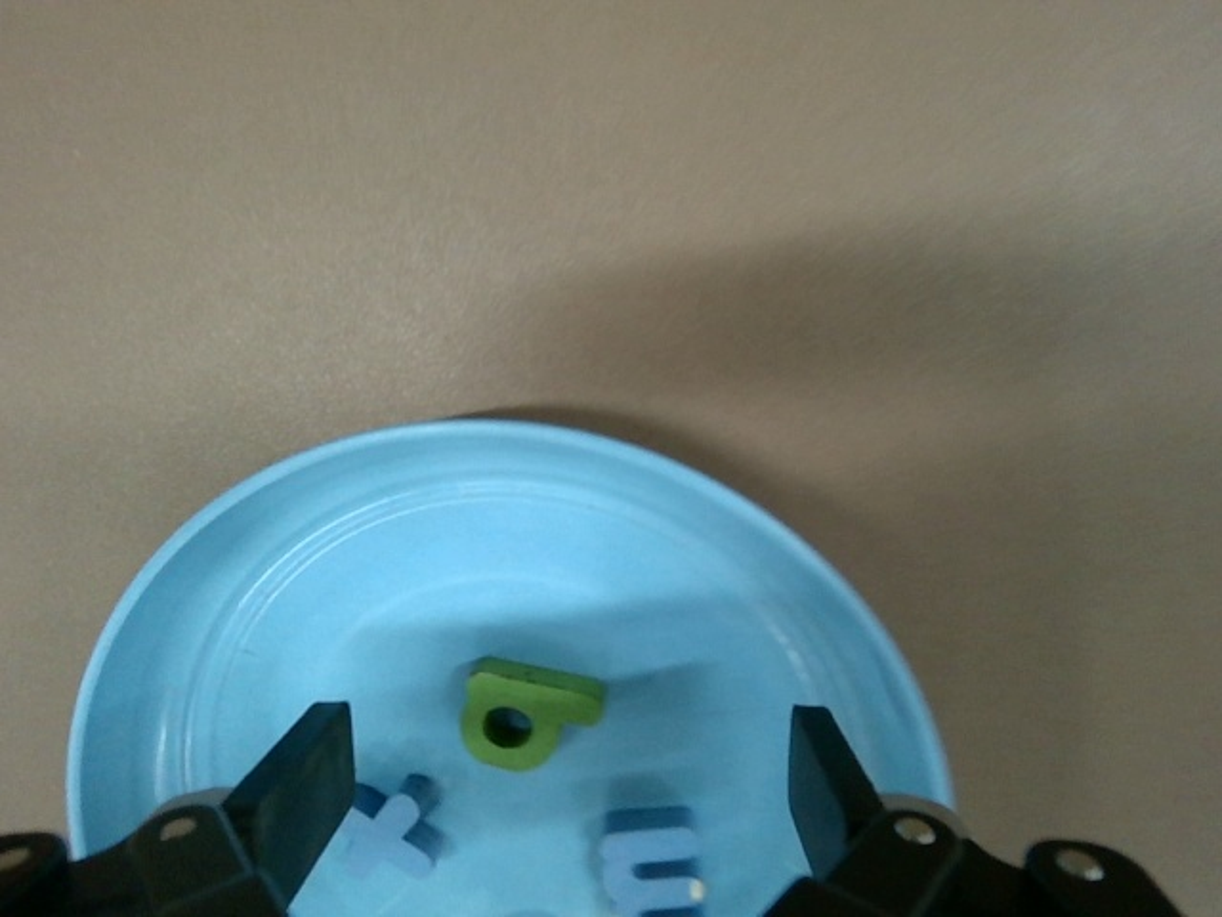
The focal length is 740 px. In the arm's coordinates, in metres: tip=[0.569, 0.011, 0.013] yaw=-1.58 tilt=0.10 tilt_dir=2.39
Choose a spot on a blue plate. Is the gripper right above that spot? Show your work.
Blue plate: pixel (516, 451)
Going straight down, the gripper lands at: (574, 731)
Offset right in the picture ~ -0.010 m
Offset up in the picture ~ 0.066 m
Picture right, in the arm's axes = (cos(yaw), sin(yaw)) = (cos(-1.58), sin(-1.58)) = (-0.009, -1.000)
Picture up, in the arm's axes = (-sin(yaw), cos(yaw)) = (1.000, -0.009)
Move = offset right * picture right + offset up * picture up = -0.010 * (-0.009, -1.000) + 0.066 * (1.000, -0.009) = (0.066, 0.009) m
New position = tip + move = (0.569, 0.011) + (0.066, 0.009) = (0.635, 0.020) m
Length of the move = sqrt(0.066**2 + 0.009**2) = 0.067 m
Lined up (within 0.02 m)? 0.067 >= 0.02, so no
